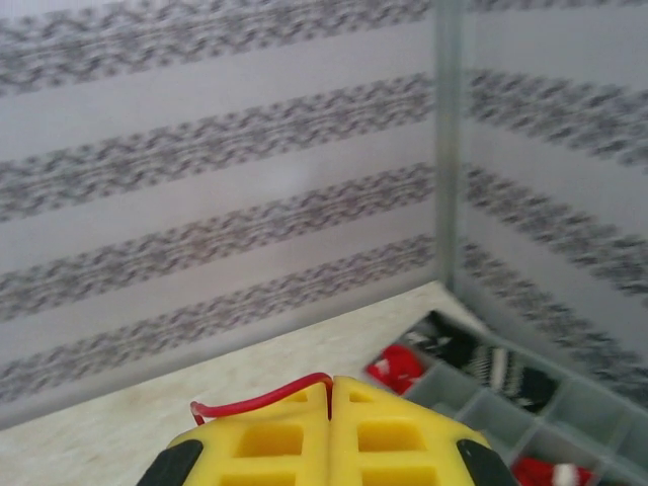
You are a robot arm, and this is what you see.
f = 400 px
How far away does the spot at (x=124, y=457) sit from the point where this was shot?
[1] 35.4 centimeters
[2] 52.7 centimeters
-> 2
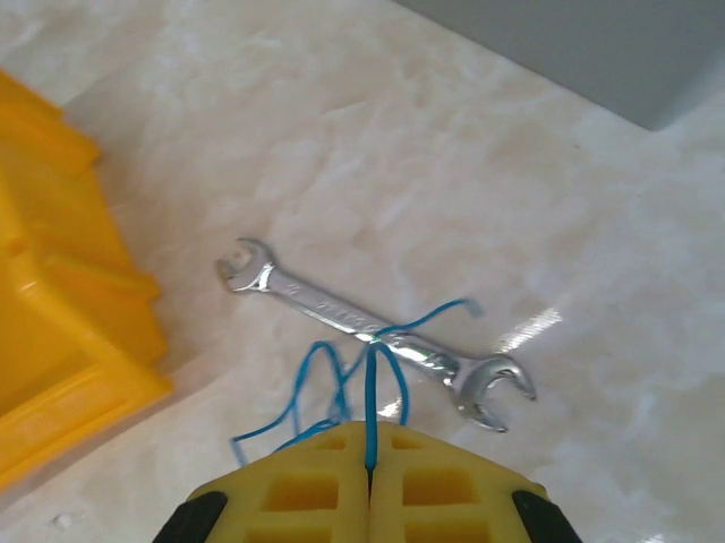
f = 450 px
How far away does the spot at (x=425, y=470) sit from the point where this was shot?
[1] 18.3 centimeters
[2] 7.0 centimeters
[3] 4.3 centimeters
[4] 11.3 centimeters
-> 2
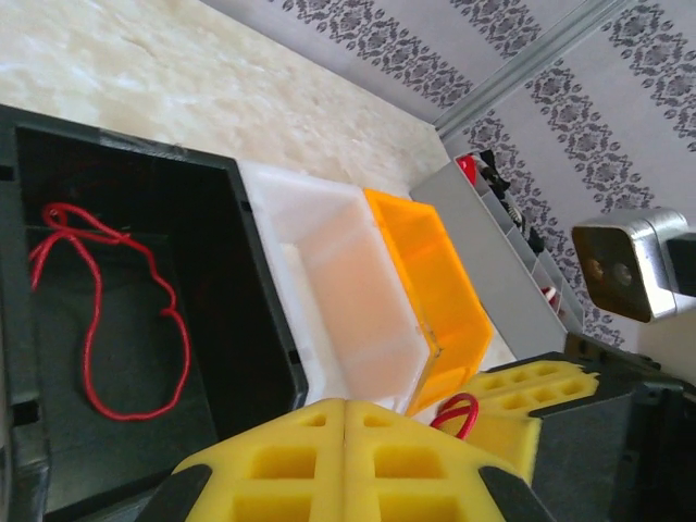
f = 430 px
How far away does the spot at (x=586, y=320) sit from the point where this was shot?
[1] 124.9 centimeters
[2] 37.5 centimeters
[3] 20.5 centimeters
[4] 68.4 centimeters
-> 4
